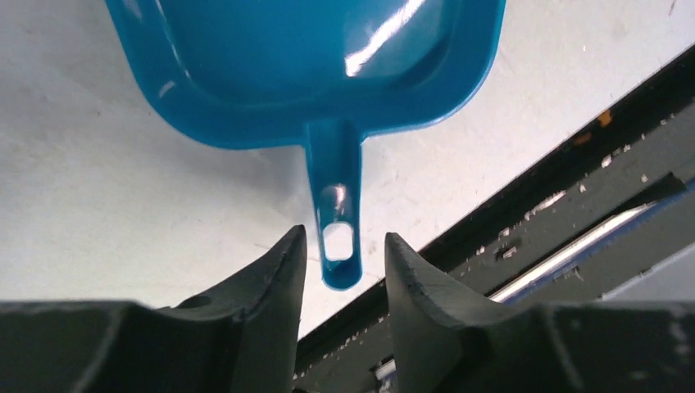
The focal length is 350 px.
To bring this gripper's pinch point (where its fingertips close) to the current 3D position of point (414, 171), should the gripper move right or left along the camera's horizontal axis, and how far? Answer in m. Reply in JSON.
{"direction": "right", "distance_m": 0.033}

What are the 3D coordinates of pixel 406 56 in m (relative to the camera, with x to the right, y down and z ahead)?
(0.022, -0.054, 0.135)

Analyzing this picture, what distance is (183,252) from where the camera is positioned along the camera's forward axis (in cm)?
17.0

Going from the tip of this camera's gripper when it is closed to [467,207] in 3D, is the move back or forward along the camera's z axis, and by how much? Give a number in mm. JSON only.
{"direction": "forward", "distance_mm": 39}

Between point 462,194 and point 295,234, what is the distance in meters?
0.09

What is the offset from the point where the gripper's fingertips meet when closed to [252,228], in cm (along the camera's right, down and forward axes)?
(-4.5, -0.3, 2.0)

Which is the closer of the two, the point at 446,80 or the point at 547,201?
the point at 446,80

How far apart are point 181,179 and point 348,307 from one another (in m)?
0.13

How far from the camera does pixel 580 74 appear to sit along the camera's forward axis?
0.510 feet

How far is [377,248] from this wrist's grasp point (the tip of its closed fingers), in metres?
0.05

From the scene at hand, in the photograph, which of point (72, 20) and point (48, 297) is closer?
point (72, 20)

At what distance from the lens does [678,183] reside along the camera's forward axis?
202 millimetres

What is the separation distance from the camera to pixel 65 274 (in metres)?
0.17

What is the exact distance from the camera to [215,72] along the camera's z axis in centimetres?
12.5

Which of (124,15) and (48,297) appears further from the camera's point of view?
(48,297)

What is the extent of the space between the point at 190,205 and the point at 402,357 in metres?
0.11

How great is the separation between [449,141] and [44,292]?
0.21 m

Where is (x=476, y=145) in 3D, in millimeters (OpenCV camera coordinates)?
(60, -25, 166)

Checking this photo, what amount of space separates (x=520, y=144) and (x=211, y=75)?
141 millimetres

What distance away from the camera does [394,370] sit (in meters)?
0.27

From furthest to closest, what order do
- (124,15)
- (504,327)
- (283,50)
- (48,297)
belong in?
1. (48,297)
2. (283,50)
3. (124,15)
4. (504,327)

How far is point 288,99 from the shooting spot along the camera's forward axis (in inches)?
5.31

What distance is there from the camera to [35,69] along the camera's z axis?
0.382 ft

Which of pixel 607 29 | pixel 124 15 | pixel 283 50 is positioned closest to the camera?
pixel 124 15

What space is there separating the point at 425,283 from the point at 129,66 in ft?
0.40

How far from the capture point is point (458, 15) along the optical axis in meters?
0.13

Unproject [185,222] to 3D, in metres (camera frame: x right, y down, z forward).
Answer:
(-0.075, 0.011, 0.161)
